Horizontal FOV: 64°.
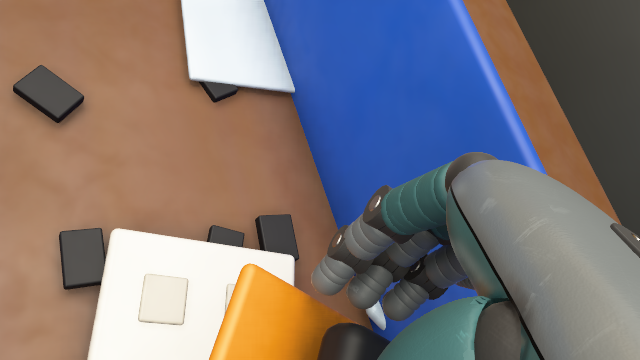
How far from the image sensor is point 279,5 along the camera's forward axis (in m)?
0.430

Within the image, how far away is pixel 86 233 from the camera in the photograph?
300 mm

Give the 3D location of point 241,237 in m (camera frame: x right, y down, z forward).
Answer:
(-0.053, 0.039, 0.347)

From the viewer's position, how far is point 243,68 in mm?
408

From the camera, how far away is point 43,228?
0.977ft

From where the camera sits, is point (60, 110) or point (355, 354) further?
point (60, 110)

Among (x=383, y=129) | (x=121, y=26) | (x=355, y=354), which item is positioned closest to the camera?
(x=355, y=354)

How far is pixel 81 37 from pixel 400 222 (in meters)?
0.297

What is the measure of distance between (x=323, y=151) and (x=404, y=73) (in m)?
0.107

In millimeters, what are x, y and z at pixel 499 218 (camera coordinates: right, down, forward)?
(38, 8, 108)

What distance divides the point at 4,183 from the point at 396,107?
24.0 cm

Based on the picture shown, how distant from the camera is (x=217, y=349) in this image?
182mm

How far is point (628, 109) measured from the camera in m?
0.973

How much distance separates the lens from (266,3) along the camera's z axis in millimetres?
447

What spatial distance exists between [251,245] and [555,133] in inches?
16.56

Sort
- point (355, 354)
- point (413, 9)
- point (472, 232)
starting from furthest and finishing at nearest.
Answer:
point (413, 9) → point (355, 354) → point (472, 232)

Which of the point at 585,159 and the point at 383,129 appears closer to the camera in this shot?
the point at 383,129

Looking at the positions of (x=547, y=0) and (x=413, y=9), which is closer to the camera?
(x=413, y=9)

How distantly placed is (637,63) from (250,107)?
2.823ft

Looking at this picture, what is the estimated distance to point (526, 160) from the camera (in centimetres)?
25.6

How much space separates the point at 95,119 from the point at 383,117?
7.55 inches

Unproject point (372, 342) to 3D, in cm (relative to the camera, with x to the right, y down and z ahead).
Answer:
(2.0, 6.1, 19.3)

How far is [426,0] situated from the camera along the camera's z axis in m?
0.296
